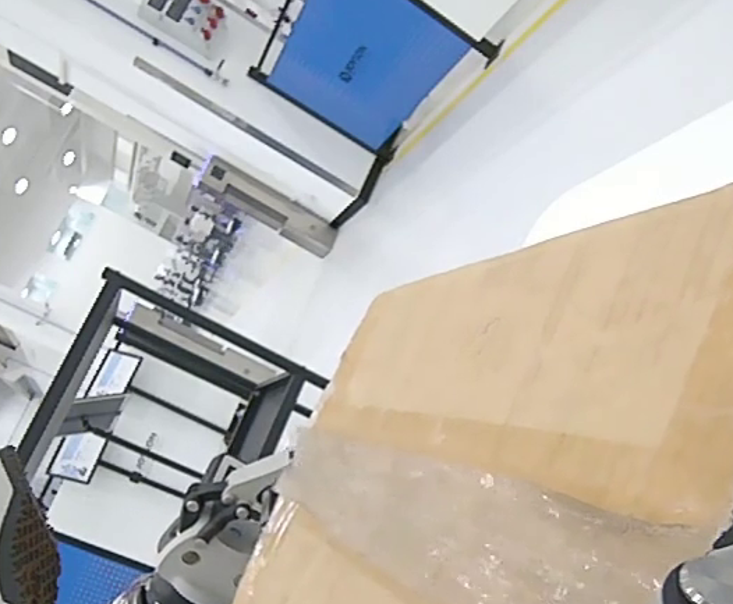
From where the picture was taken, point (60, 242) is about 554.6 cm away.
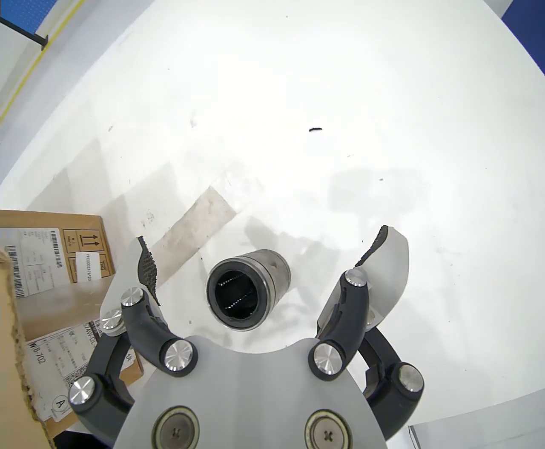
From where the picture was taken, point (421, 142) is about 15.9 cm away.
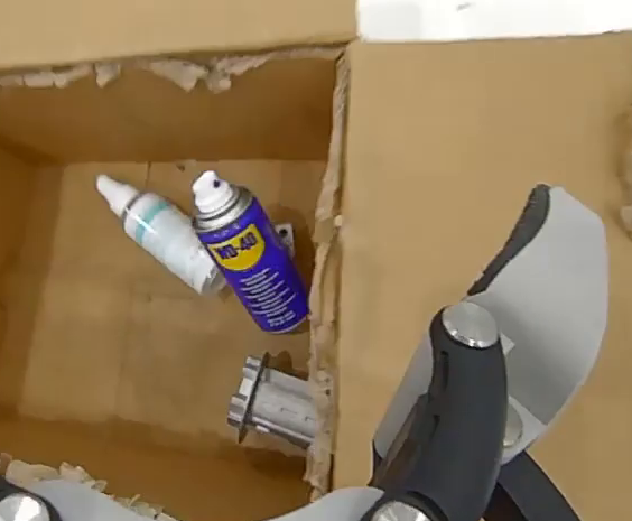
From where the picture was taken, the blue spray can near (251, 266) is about 32.6 cm away.
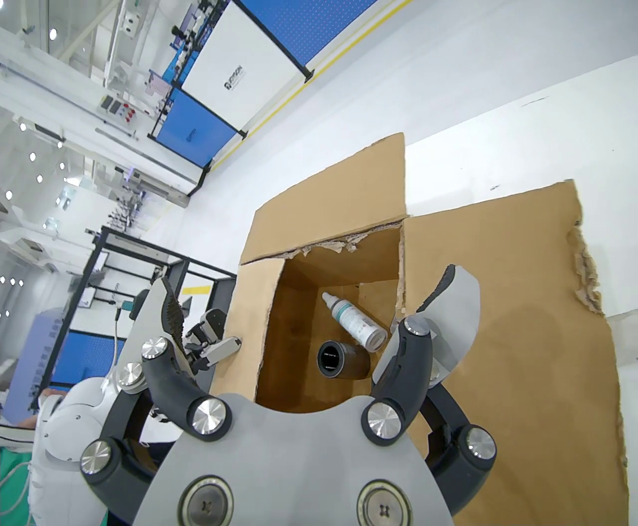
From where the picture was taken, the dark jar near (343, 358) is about 34.3 cm away.
